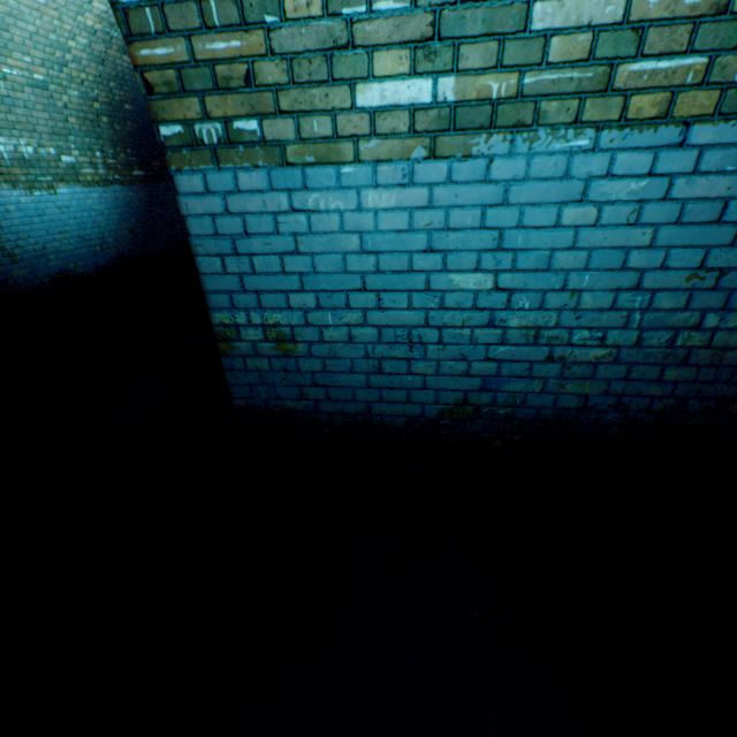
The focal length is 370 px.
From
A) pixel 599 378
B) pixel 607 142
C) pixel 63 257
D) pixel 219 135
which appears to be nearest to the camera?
pixel 607 142

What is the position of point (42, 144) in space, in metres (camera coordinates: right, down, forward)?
(-4.89, -3.35, 5.52)

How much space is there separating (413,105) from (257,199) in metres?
0.77

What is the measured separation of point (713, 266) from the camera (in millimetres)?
1580

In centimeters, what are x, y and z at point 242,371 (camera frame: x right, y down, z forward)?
(-73, 2, 214)

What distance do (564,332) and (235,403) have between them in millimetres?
1870

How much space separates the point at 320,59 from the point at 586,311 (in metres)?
1.55

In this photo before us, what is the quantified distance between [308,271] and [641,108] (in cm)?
146

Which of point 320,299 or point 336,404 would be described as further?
point 336,404

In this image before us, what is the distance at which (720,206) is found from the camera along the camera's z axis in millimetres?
1475

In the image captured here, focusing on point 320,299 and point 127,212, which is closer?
point 320,299

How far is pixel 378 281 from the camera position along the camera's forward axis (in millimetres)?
1792

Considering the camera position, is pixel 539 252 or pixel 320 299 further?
pixel 320 299

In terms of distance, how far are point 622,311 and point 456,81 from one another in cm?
122

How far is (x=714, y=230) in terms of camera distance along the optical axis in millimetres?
1517

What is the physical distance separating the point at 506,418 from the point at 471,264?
89 cm

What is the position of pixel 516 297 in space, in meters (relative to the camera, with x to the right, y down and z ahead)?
(0.70, -0.34, 1.75)

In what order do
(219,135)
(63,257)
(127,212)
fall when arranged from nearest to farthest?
(219,135)
(63,257)
(127,212)

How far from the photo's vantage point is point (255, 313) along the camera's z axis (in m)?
1.96

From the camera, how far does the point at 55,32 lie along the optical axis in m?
5.09

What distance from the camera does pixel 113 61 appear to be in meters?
6.11

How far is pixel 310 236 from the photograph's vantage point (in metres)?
1.73

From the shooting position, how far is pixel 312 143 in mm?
1541
